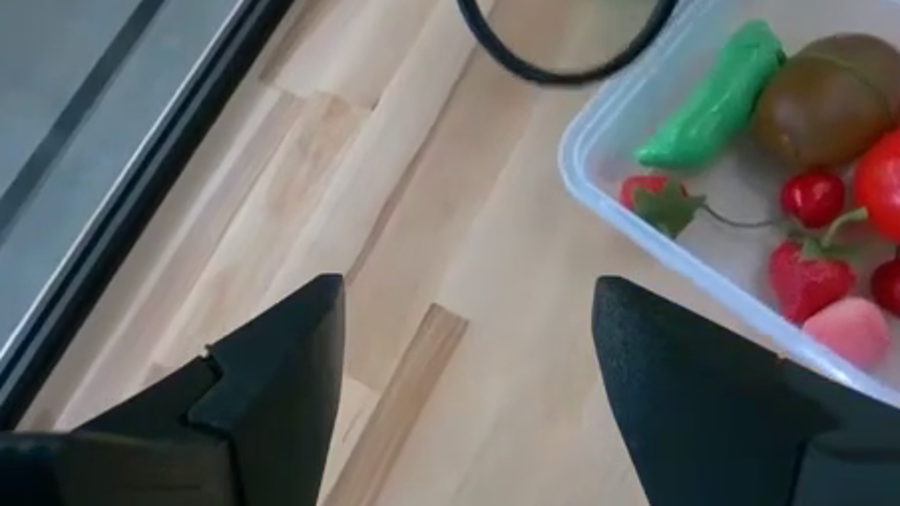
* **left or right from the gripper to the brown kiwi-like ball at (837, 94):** Right.
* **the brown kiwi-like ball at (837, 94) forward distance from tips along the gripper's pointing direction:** 177 mm.
